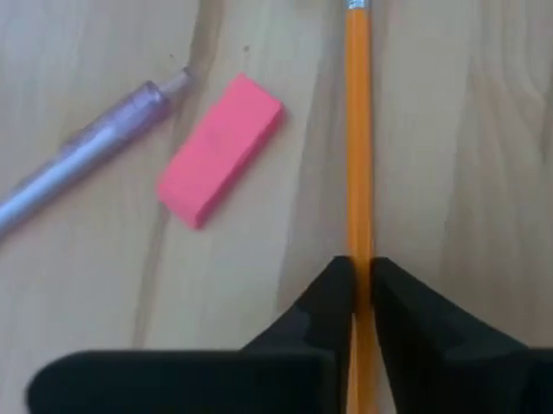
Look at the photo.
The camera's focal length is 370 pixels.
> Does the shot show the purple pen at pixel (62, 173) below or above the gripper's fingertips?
above
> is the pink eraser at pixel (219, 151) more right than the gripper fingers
nope
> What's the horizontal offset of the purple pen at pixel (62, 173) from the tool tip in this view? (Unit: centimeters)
10.0 cm left
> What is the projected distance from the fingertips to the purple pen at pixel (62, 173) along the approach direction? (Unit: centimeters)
2.5 cm
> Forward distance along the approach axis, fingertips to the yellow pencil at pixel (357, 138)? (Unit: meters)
0.013 m
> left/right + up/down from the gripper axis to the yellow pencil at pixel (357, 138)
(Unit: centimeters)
0.2 cm left, 3.8 cm up
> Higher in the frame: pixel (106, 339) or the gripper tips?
the gripper tips
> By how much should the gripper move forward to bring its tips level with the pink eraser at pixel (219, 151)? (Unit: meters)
0.018 m
